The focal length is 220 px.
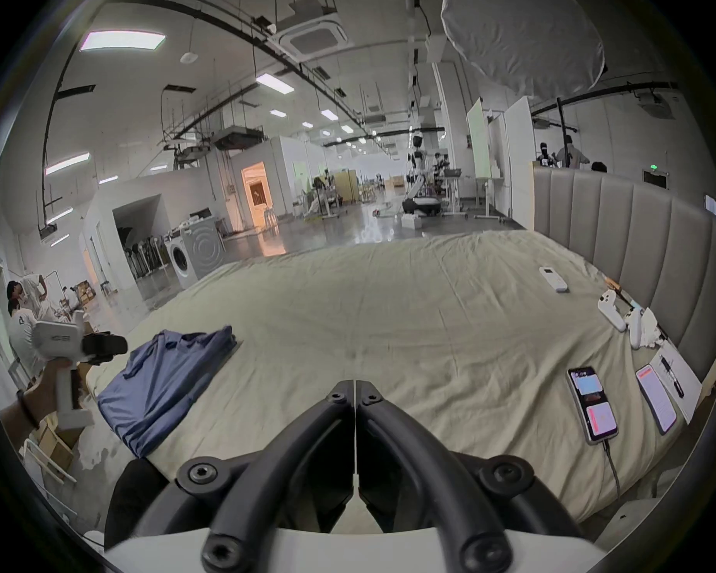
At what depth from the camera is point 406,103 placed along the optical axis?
6.027 meters

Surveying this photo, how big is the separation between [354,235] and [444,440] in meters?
3.468

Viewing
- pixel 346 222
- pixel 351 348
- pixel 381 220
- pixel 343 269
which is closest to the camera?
pixel 351 348

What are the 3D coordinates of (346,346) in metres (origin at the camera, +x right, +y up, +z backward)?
(-0.024, -0.124, -0.445)

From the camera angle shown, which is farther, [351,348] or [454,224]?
[454,224]

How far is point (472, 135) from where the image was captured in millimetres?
3323

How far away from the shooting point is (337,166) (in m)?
6.949

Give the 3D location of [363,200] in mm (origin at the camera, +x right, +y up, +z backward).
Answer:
(176, 2935, -7148)

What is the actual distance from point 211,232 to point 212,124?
6.698 meters

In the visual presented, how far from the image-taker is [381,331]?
469mm

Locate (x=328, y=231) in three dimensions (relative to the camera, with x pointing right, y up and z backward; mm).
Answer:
(-581, 1098, -4242)

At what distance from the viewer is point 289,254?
1.178 metres

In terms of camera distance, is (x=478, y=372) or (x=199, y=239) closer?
(x=478, y=372)

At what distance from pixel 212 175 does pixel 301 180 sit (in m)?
3.446

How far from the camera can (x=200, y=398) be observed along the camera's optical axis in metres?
0.336

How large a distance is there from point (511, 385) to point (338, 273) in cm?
65.3

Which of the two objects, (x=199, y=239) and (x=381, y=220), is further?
(x=381, y=220)

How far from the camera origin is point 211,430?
27.1 centimetres

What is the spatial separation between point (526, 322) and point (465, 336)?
0.158 m

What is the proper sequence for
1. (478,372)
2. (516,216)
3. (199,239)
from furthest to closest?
(516,216)
(199,239)
(478,372)

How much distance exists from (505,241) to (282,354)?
98.1cm

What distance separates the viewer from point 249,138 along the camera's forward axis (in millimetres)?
5639

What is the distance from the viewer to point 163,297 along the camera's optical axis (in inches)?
96.36
